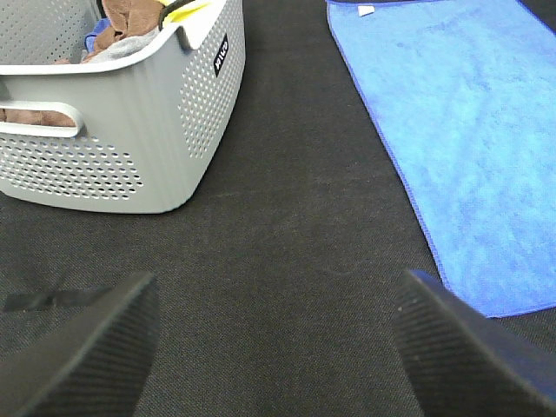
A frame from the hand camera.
Prompt: Give the depth of point (32, 303) relative to the camera.
Response: Relative to the camera, point (32, 303) sits at a depth of 0.387 meters.

Prompt: How far do you reckon point (488, 270) is from point (141, 242)?
Response: The vector from point (488, 270) to point (141, 242) has a length of 0.333 meters.

Prompt: Length of the straight line joining point (234, 247) and point (32, 303)?
Response: Point (234, 247) and point (32, 303) sit about 0.185 meters from each other.

Prompt: does the camera sit more than 0.8 meters from point (520, 248)
Response: no

Prompt: What distance separates point (488, 270) from the camera?
Response: The depth at point (488, 270) is 0.401 meters.

Prompt: Point (520, 248) to point (298, 135), how far?
Response: The 3D distance between point (520, 248) and point (298, 135) comes to 0.264 meters.

Prompt: Looking at this photo, what's the depth of point (298, 135)?
Response: The range from the camera to point (298, 135) is 0.522 meters.

